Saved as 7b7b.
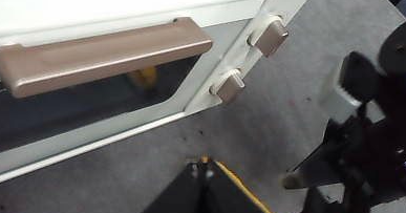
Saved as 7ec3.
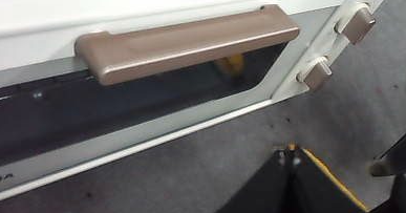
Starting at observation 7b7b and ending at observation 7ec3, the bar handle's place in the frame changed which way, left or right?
Right
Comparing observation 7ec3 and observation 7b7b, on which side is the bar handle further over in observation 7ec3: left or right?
Right
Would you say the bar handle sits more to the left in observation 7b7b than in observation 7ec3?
Yes
